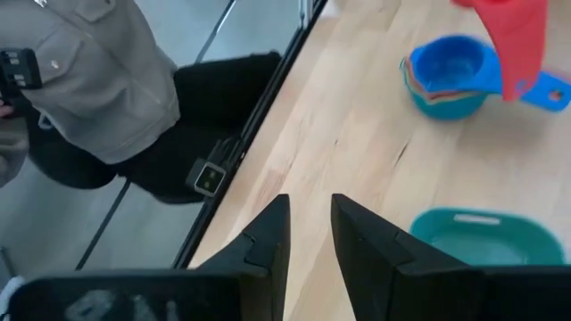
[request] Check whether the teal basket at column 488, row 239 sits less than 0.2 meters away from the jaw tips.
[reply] no
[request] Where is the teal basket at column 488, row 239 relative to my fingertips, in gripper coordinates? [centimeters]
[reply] 18.1 centimeters right, 10.9 centimeters down, 12.9 centimeters forward
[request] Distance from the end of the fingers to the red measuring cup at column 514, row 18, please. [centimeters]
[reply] around 18.2 centimeters
